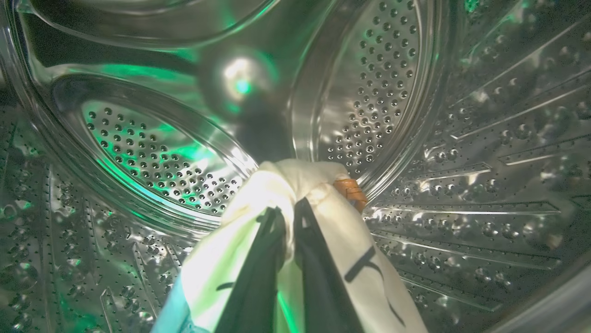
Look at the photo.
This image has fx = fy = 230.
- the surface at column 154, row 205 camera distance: 31.4 cm
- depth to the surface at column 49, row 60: 20.9 cm
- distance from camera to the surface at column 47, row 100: 22.6 cm
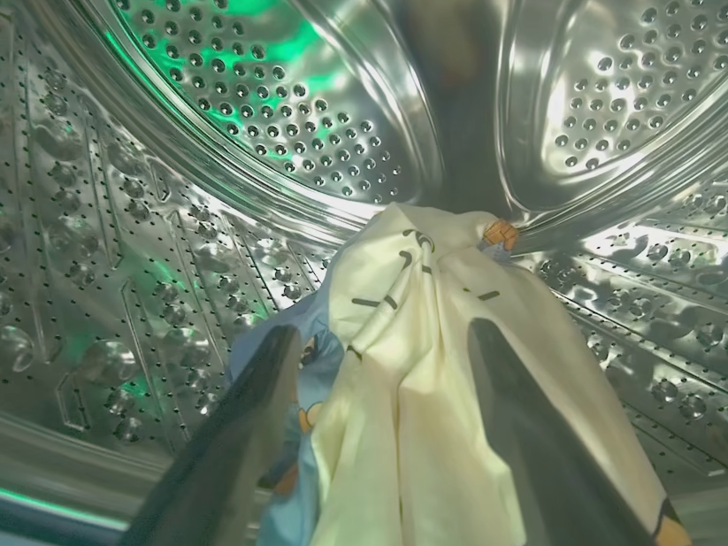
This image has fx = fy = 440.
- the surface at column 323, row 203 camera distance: 35.5 cm
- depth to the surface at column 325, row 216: 35.7 cm
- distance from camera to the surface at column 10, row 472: 14.3 cm
